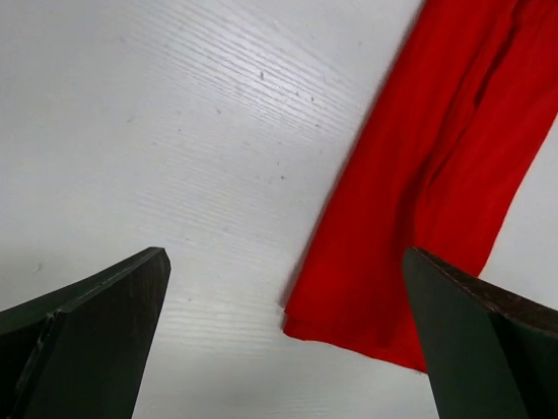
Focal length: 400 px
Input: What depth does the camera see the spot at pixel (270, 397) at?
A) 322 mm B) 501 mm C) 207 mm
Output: A
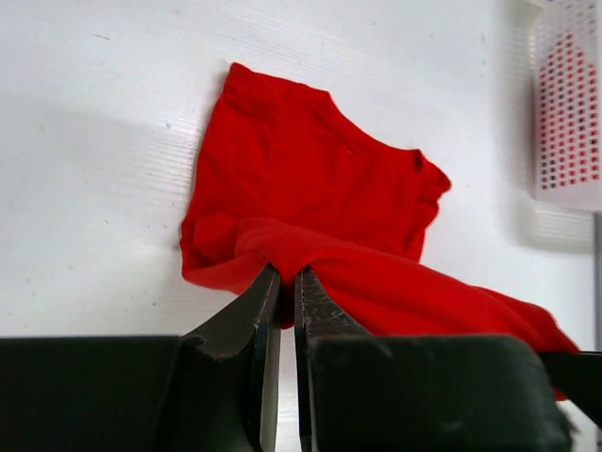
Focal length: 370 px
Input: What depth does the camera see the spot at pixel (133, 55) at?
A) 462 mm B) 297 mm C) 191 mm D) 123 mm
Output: B
